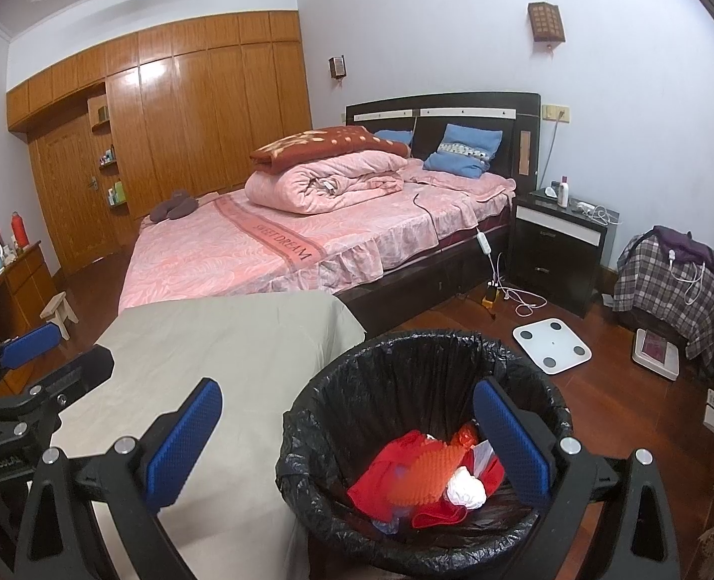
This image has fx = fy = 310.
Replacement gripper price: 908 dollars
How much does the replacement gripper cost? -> 908 dollars
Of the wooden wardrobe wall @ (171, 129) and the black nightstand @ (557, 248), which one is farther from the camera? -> the wooden wardrobe wall
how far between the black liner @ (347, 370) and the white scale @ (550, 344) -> about 103.4cm
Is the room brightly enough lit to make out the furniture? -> Yes, it's well lit
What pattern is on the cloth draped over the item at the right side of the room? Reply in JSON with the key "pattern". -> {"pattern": "plaid"}
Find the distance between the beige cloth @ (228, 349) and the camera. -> about 49.1cm
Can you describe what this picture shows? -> A robot gripper with blue pads is held over a black-lined bin containing red and orange items, in a bedroom with a pink-covered bed and wooden wardrobes.
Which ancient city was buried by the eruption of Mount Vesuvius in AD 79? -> Pompeii was buried by the eruption.
